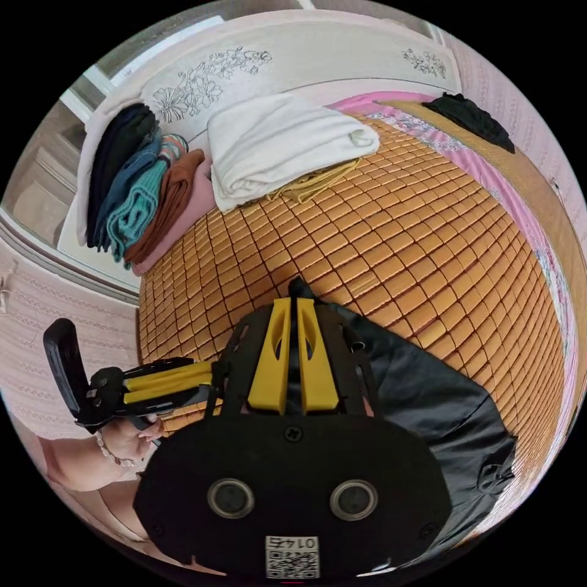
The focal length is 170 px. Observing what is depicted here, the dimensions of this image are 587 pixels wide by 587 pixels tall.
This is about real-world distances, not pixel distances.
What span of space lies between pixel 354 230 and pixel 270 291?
126 mm

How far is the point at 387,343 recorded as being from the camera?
0.149 metres

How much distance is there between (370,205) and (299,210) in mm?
99

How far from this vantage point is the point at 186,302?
24.0 centimetres

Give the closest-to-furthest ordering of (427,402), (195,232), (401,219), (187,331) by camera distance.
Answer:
(427,402), (401,219), (187,331), (195,232)

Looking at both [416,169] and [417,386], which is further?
[416,169]

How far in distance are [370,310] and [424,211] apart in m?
0.159

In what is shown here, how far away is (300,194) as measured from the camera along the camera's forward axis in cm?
22.4

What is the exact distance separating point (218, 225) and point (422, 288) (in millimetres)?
317

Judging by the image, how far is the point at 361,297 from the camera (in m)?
0.166

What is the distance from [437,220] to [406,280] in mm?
106

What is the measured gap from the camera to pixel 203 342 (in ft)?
0.679

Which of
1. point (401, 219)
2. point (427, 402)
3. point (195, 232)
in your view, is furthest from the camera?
point (195, 232)

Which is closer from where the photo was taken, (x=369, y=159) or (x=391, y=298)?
(x=391, y=298)

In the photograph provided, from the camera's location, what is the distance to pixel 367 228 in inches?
7.27

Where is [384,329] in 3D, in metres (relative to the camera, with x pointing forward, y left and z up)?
(0.151, -0.088, -0.030)

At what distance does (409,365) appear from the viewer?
0.449ft

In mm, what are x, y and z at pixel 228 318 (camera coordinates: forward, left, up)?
(207, 83, -25)

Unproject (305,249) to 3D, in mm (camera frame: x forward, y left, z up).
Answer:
(201, -14, 59)

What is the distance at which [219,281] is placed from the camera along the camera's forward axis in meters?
0.230

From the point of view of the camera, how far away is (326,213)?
20.9cm
